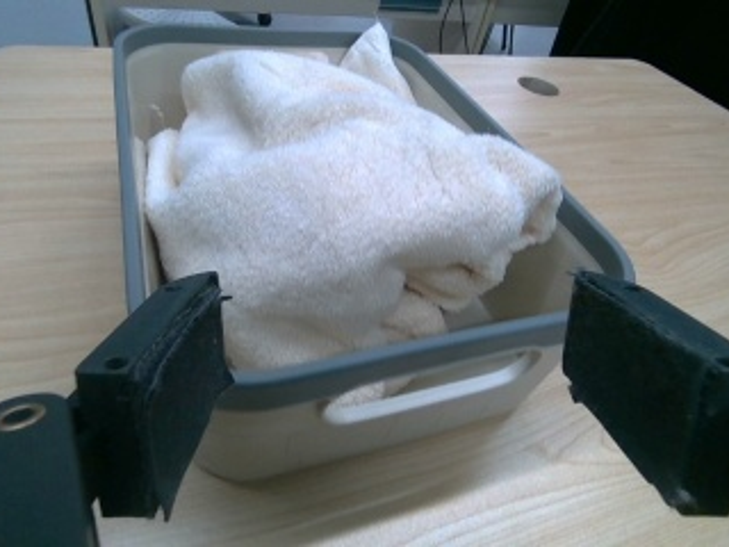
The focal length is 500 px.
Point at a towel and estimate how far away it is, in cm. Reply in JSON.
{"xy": [358, 213], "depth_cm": 17.5}
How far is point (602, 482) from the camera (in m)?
0.227
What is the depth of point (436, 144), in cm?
19.2
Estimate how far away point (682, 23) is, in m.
1.204
